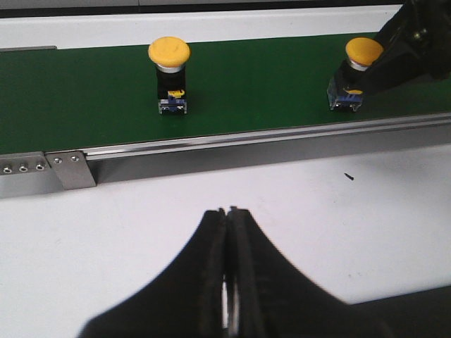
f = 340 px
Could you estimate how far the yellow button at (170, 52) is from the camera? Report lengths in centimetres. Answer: 30.8 cm.
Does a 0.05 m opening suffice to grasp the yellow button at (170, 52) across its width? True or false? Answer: True.
